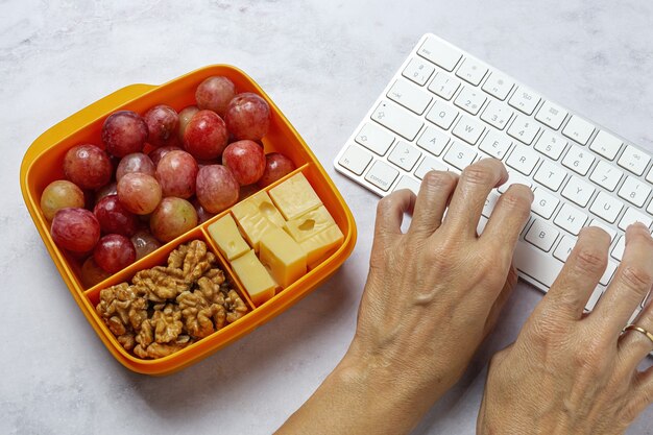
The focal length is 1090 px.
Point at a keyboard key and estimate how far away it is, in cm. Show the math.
Pixel: (397, 120)
Endpoints: (376, 109), (418, 130)
Size in the image = √((418 − 376)² + (130 − 109)²) = 47 px
Actual size ≈ 2.9 cm
Distance from the camera = focal length × actual size / size in the image = 1090 × 2.9 / 47 = 67.3 cm
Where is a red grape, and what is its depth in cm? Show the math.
Pixel: (206, 136)
Endpoints: (202, 159), (209, 111)
Size in the image = √((209 − 202)² + (159 − 111)²) = 49 px
Actual size ≈ 2.8 cm
Distance from the camera = focal length × actual size / size in the image = 1090 × 2.8 / 49 = 62.3 cm
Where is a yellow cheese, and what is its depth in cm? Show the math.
Pixel: (283, 257)
Endpoints: (269, 231), (294, 281)
Size in the image = √((294 − 269)² + (281 − 231)²) = 56 px
Actual size ≈ 3.1 cm
Distance from the camera = focal length × actual size / size in the image = 1090 × 3.1 / 56 = 60.3 cm
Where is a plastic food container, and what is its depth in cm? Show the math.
Pixel: (176, 96)
Endpoints: (26, 155), (336, 268)
Size in the image = √((336 − 26)² + (268 − 155)²) = 330 px
Actual size ≈ 19.3 cm
Distance from the camera = focal length × actual size / size in the image = 1090 × 19.3 / 330 = 63.7 cm
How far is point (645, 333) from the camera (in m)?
0.589
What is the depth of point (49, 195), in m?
0.627
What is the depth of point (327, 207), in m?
0.648
